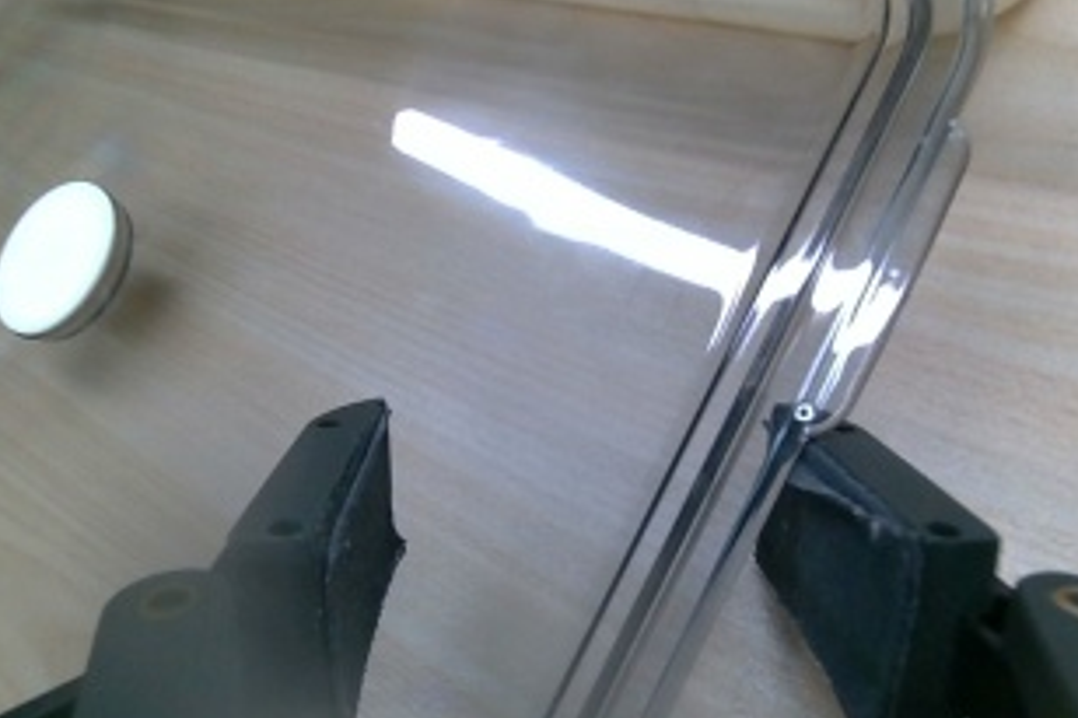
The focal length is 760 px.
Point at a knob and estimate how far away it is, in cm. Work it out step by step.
Location: (64, 260)
Edges: (1, 323), (120, 205)
Size in pixels = sqrt((120 - 1)^2 + (323 - 205)^2) = 168 px
Real size ≈ 3.7 cm
Depth = focal length * real size / size in pixels = 760 * 3.7 / 168 = 16.7 cm
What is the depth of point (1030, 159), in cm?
12.2
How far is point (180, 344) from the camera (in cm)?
16.7
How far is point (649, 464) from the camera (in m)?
0.121
